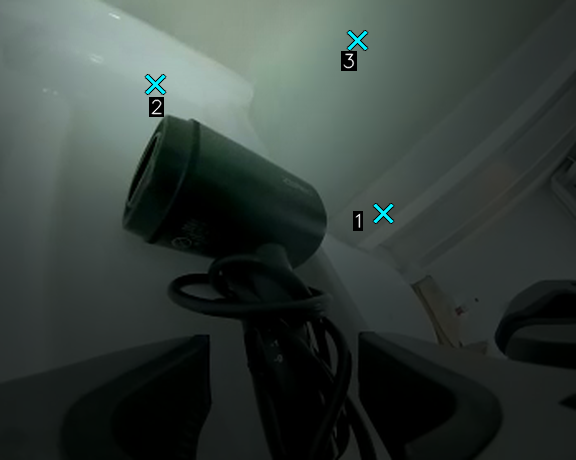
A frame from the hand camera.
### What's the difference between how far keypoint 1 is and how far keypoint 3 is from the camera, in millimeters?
531

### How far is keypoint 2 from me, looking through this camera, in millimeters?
265

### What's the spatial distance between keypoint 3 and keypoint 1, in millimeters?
682

